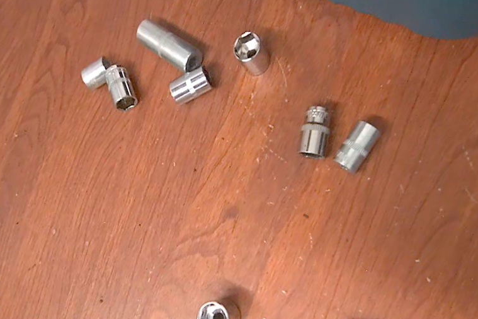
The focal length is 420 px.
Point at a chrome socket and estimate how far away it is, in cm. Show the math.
Position in the image: (313, 140)
Opposite edges: (310, 157), (320, 105)
Size in the image = sqrt((320 - 310)**2 + (157 - 105)**2) = 53 px
True size ~ 2.7 cm
Distance from the camera = focal length * true size / size in the image = 420 * 2.7 / 53 = 21.4 cm
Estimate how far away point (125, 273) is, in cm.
28.4
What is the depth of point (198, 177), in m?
0.270
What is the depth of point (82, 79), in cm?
32.0
